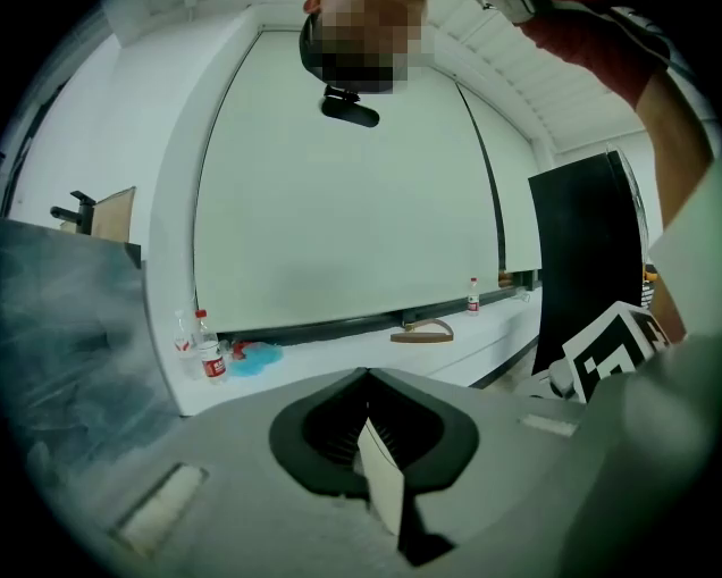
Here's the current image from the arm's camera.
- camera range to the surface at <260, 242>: 0.552m
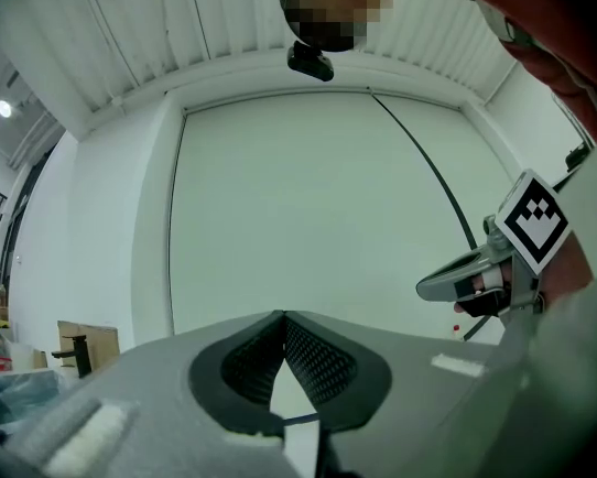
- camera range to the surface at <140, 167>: 0.570m
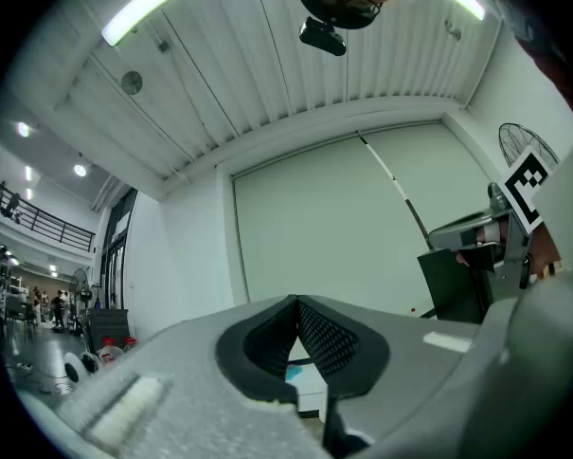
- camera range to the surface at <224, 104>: 1.143m
